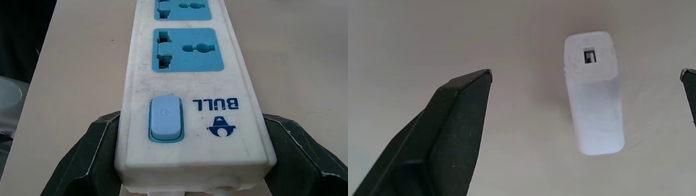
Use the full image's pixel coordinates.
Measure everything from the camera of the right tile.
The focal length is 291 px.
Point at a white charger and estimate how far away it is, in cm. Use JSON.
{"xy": [593, 93], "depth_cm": 11.3}
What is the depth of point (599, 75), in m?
0.111
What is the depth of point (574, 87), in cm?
11.4
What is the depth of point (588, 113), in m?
0.118
